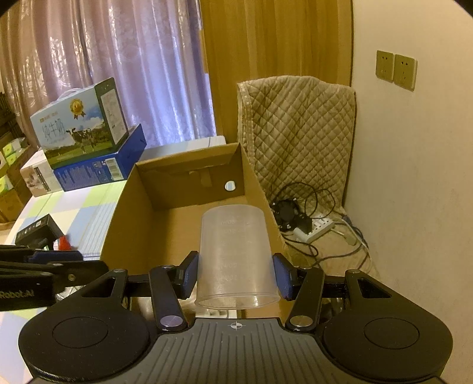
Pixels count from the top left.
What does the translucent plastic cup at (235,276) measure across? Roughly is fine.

Something like 4 centimetres.

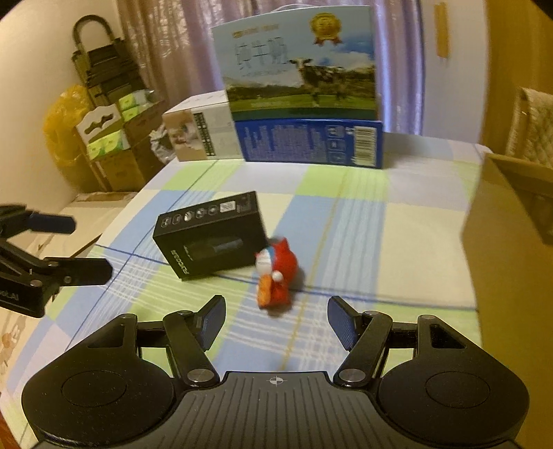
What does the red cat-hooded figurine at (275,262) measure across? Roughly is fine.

Something like 4 centimetres.

